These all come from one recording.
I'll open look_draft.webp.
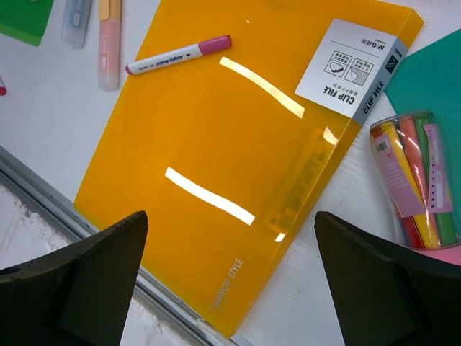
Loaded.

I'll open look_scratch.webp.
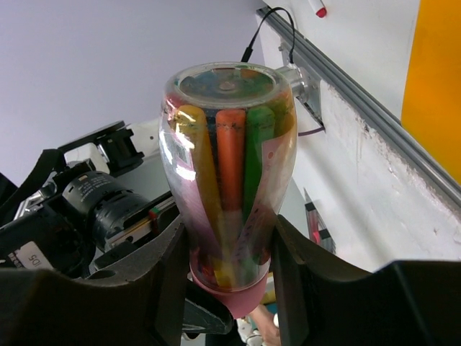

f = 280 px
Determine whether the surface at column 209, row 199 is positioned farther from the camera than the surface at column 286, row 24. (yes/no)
no

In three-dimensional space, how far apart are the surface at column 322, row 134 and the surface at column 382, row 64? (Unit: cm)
28

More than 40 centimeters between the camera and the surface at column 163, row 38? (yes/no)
yes

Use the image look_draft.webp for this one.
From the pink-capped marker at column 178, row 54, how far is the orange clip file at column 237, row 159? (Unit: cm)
12

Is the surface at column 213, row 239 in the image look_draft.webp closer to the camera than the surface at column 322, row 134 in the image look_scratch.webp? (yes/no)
yes

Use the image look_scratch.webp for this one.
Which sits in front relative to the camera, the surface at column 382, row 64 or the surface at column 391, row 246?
surface at column 382, row 64

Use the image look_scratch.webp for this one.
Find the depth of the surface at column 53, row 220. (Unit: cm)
22

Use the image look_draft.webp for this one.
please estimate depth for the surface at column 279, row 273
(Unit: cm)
26

